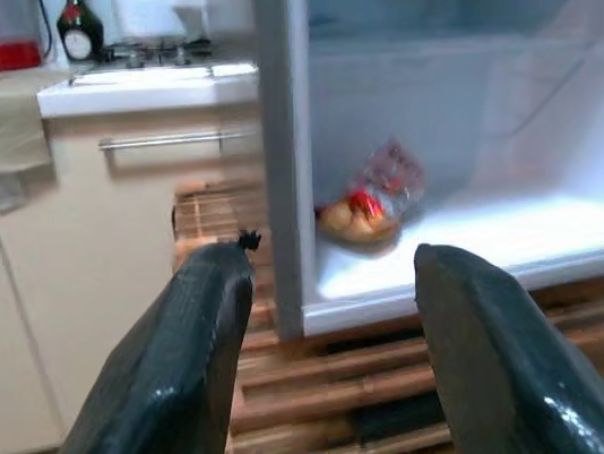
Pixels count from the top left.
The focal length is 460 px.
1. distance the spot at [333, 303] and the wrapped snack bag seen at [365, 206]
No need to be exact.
Approx. 103 mm.
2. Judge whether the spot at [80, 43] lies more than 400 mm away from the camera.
Yes.
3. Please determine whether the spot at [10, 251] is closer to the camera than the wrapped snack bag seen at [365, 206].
No.
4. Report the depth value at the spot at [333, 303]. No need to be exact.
Approx. 377 mm.
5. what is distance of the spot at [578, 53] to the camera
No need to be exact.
Approx. 472 mm.
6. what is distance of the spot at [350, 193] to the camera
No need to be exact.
Approx. 445 mm.
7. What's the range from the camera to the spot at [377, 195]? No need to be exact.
Approx. 439 mm.
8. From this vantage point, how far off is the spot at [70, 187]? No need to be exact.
Approx. 732 mm.
